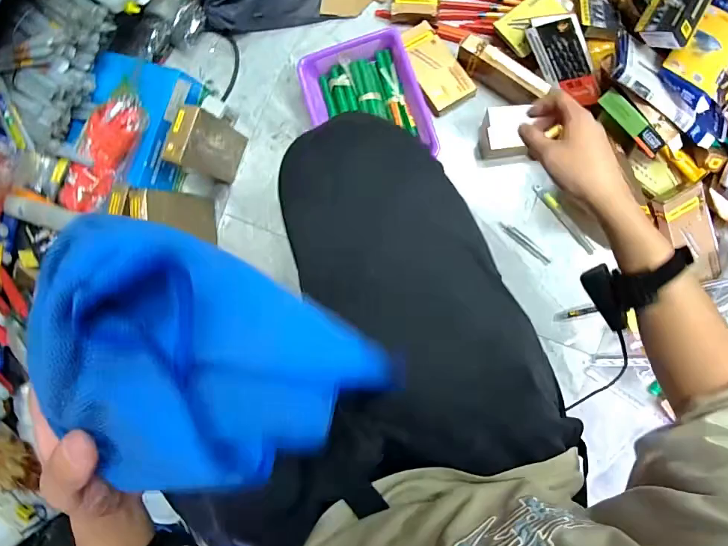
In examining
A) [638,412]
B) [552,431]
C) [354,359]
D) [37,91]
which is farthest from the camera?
[638,412]

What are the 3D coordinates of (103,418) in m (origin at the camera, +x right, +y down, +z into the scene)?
(-0.119, 0.063, 0.175)

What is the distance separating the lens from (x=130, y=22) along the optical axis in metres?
0.824

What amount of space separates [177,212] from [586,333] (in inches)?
31.02

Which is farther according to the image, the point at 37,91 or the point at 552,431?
the point at 37,91

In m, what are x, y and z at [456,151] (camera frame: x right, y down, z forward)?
(0.174, -0.235, 0.856)

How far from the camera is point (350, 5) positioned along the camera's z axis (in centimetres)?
83.9

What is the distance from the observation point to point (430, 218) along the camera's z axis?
13.83 inches

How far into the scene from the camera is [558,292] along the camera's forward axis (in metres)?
0.824

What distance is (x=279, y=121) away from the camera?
87.9 cm

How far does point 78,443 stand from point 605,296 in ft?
1.451

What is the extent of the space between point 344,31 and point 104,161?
53.7cm

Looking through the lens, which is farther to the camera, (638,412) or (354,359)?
(638,412)

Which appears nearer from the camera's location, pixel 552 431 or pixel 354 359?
pixel 354 359

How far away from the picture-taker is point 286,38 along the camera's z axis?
0.868 m

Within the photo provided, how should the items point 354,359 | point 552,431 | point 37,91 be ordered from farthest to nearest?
point 37,91 > point 552,431 > point 354,359

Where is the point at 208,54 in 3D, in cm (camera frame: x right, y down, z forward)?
(-35.3, -47.1, 88.8)

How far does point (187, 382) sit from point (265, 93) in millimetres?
828

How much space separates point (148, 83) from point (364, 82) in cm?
41.6

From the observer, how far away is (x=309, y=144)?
15.34 inches

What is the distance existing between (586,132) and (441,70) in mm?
495

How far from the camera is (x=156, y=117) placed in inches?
29.76

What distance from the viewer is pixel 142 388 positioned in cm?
16.8
